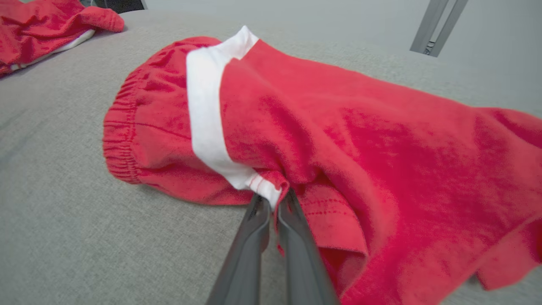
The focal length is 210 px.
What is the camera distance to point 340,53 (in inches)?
9.89

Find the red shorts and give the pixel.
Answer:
[360,140]

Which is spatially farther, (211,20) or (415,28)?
(415,28)

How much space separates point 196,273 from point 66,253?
9.7 centimetres

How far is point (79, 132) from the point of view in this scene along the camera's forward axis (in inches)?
7.74

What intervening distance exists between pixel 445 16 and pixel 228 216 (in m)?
0.605

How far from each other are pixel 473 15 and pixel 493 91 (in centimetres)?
37.1

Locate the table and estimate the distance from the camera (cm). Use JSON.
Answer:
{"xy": [64, 190], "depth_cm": 16.2}

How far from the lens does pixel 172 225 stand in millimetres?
133

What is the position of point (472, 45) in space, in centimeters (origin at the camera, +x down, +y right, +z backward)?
(-26.7, 44.0, -43.1)

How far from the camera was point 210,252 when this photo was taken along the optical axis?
120 mm

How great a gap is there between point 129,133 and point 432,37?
2.050 ft

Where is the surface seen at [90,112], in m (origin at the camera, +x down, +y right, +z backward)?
(-0.058, -0.189, -0.214)

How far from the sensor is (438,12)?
42.0cm

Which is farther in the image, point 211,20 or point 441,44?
point 441,44

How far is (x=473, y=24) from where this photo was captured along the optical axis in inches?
16.00

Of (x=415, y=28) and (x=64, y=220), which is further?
(x=415, y=28)

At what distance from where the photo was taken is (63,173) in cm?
17.2

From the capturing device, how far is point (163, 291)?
4.45 inches
